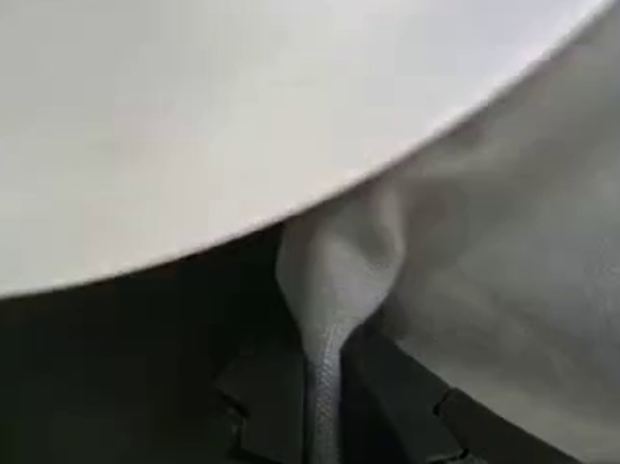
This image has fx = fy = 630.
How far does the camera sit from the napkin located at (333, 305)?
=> 10.1 cm
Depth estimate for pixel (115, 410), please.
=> 11.0 cm
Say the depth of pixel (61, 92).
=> 9.8 cm
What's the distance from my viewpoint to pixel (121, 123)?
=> 9.8 cm
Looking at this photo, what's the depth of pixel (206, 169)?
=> 9.8 cm
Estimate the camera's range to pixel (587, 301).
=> 10.5 cm
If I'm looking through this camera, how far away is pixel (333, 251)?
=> 10.2 cm
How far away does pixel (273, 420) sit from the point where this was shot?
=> 6.8 cm
